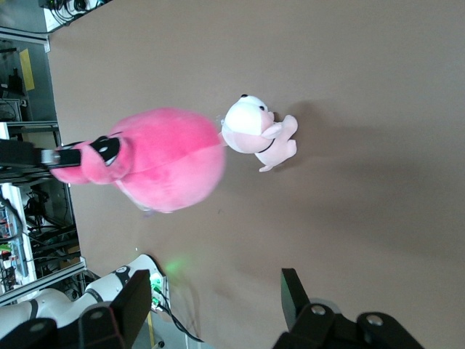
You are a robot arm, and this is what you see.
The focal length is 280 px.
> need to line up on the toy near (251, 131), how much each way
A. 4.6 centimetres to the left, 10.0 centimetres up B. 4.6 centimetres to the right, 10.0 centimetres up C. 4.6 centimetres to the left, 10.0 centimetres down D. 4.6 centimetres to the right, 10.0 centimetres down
B
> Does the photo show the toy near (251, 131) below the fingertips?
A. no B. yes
A
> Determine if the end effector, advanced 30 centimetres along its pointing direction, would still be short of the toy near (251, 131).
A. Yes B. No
A
